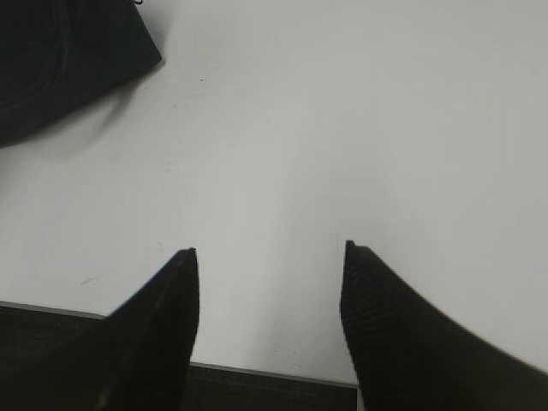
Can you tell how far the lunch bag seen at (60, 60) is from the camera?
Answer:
~377 mm
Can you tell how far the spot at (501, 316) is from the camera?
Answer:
~334 mm
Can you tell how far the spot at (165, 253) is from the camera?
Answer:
~363 mm
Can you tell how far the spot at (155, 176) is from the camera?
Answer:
~407 mm
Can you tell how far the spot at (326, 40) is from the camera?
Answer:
~517 mm
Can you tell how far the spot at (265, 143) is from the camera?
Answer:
~430 mm
